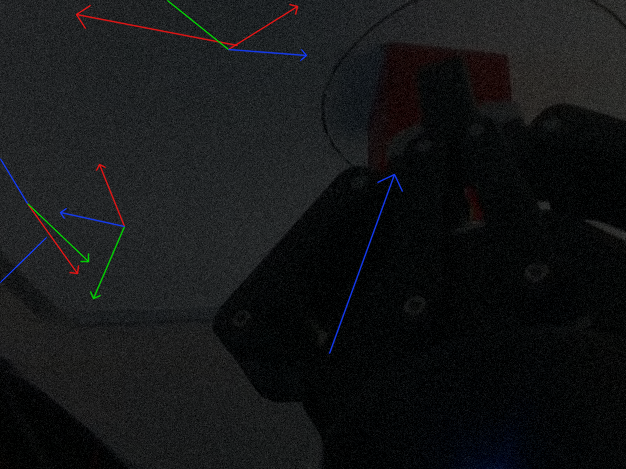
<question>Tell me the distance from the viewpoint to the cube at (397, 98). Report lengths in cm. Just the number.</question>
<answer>31.7</answer>
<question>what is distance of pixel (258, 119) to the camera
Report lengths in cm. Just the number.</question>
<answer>38.2</answer>
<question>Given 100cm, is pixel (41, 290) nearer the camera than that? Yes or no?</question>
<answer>yes</answer>
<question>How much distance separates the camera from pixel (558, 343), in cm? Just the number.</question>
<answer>11.4</answer>
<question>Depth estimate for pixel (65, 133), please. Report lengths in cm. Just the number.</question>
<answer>40.2</answer>
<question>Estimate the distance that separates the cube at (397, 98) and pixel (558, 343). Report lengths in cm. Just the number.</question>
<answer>21.4</answer>
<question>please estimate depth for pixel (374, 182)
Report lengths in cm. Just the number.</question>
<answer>18.2</answer>
